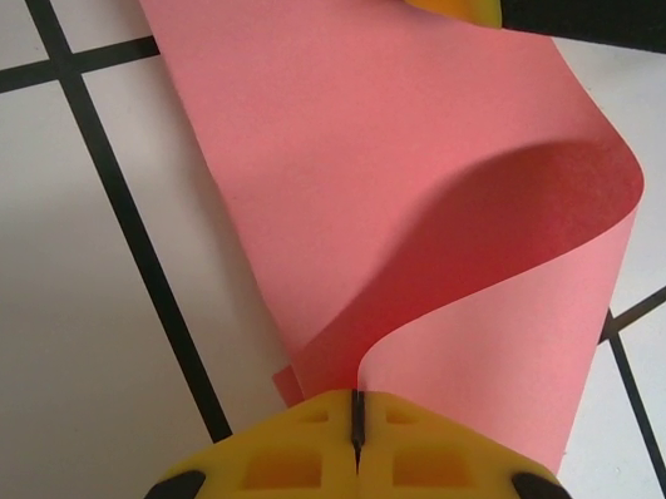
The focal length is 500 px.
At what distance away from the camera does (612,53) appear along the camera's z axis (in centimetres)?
13.5

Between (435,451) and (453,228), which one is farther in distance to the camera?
(453,228)

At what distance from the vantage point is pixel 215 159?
3.87 inches

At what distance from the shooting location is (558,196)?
0.121 m

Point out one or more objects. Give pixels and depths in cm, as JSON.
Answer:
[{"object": "sheet", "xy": [366, 158], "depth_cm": 10.8}]

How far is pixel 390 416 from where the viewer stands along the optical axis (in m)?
0.081

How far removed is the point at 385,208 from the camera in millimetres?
109

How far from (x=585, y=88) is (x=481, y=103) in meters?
0.037

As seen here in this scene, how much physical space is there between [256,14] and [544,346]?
0.098 metres

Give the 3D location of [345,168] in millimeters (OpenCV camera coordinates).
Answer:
(3, -17, 107)

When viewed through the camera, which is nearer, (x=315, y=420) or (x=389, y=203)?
(x=315, y=420)

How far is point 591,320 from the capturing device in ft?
0.401

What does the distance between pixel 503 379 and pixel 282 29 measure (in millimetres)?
90

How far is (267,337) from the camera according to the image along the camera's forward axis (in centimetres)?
10.2

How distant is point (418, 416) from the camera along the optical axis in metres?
0.080

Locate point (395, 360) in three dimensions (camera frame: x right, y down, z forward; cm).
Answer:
(1.3, 2.3, 10.4)

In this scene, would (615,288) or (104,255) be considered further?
(615,288)

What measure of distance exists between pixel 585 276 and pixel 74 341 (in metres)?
0.115
